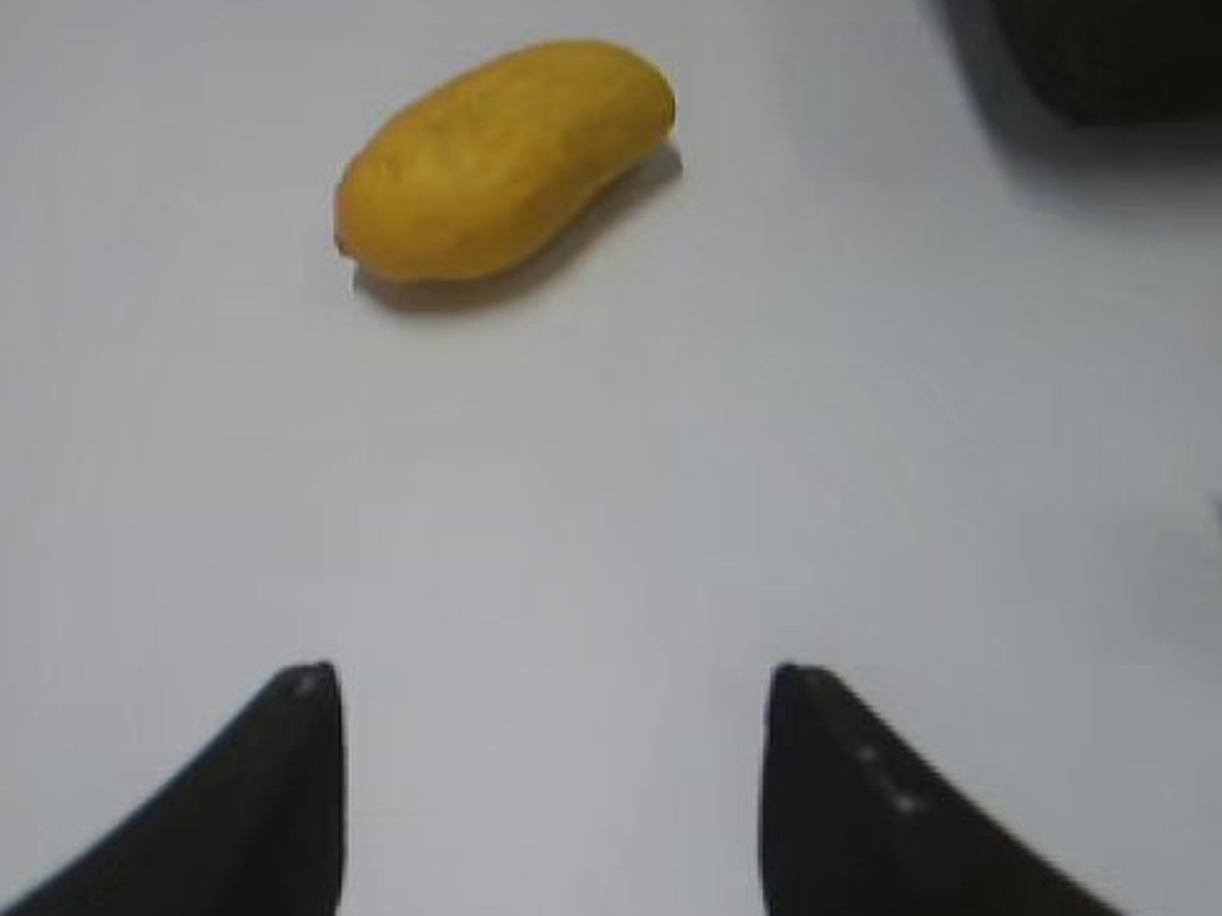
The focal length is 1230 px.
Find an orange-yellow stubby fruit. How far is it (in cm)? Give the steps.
Location: (508, 156)
Endpoints: (357, 262), (643, 58)
Size in pixels = sqrt((643 - 357)**2 + (262 - 58)**2) = 351 px
Real size ~ 10.8 cm
Depth = focal length * real size / size in pixels = 1230 * 10.8 / 351 = 37.8 cm
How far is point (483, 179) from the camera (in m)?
0.356
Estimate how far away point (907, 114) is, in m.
0.424
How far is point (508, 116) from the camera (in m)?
0.360
